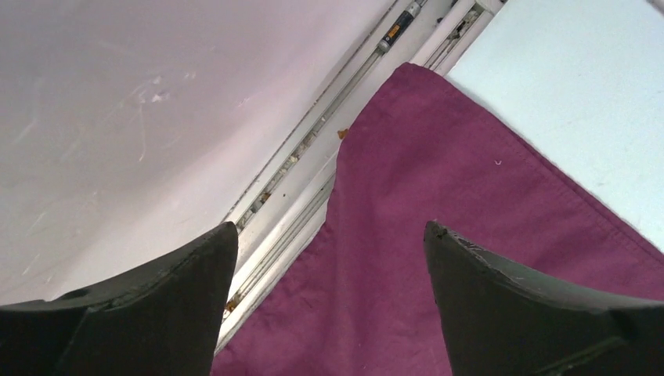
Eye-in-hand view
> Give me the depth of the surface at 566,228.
223 millimeters
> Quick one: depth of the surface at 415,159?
231 millimeters
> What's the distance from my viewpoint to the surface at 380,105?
238 millimeters
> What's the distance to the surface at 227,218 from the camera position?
291 millimeters
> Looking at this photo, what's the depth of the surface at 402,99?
233 millimeters
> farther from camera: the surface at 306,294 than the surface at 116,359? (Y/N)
Y
